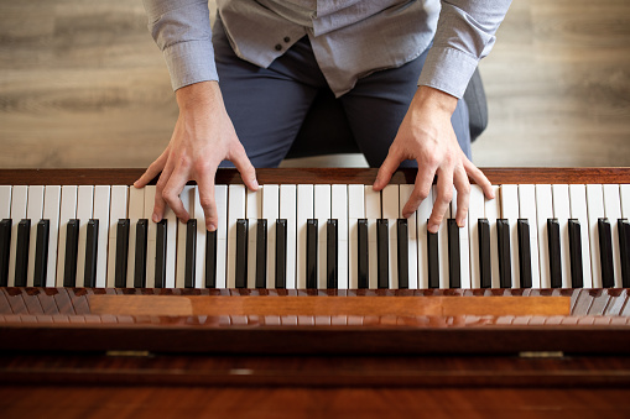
Query: How wide is the shirt cuff at (x=448, y=71), so I know how far to open the claw?
Result: 7.4 centimeters.
Query: How much does the black piano key at (x=281, y=253) measure along its longest side?
Result: 9.3 centimeters.
Query: What's the real length of the white piano key at (x=291, y=229), longest dimension?
Result: 14.4 centimeters.
